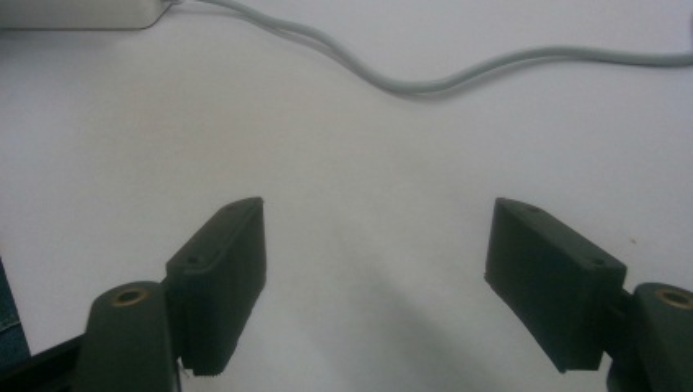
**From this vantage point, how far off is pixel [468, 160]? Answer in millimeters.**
Maybe 200 millimeters.

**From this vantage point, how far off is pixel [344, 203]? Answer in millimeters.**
Maybe 190 millimeters.

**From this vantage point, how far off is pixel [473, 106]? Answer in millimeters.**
Maybe 223 millimeters.

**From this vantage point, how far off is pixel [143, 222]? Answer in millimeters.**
Maybe 195 millimeters.

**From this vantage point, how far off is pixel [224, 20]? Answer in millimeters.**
Maybe 311 millimeters.

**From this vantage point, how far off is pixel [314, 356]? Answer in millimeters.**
Maybe 148 millimeters.

